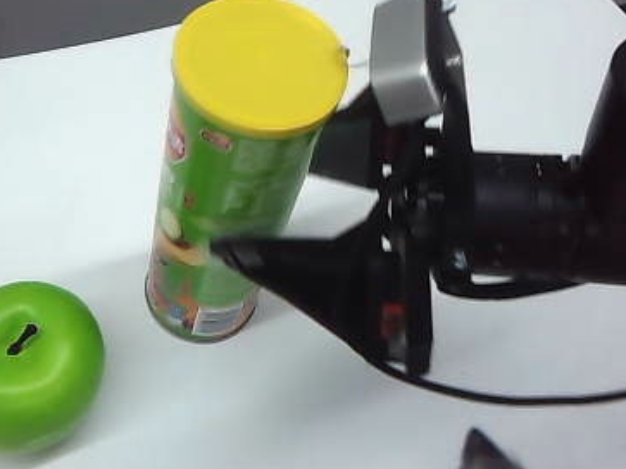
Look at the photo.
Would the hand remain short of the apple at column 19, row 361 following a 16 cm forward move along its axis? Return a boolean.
true
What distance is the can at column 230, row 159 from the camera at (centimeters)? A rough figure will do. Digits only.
30
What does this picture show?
A black robotic gripper is positioned at a green cylindrical container with a yellow lid, with a green apple nearby on a white surface.
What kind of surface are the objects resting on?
They are on a plain white surface.
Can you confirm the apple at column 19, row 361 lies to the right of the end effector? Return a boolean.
false
